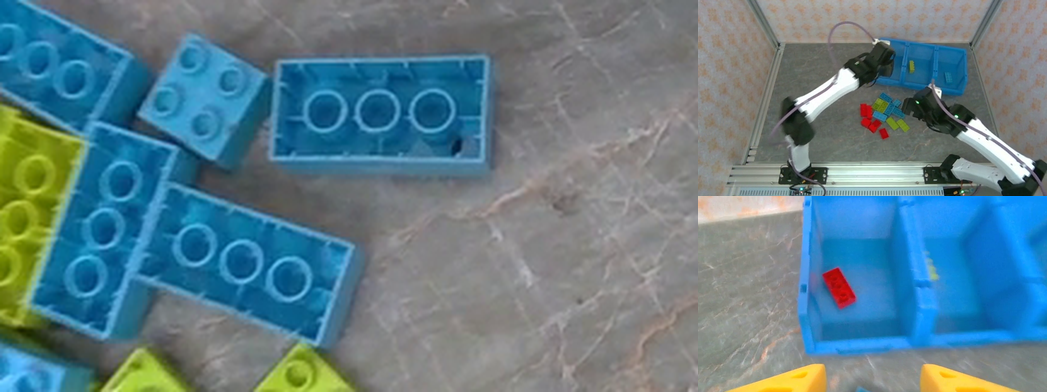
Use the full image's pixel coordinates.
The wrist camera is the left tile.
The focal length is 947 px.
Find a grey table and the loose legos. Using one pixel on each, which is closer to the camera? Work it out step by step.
Grey table: pixel (689, 262), depth ≈ 26.5 cm
Loose legos: pixel (97, 250), depth ≈ 31.0 cm
Compare the depths: 26.5 < 31.0
Closer to the camera: grey table
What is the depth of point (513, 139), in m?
0.286
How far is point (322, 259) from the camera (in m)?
0.285
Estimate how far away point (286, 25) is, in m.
0.316
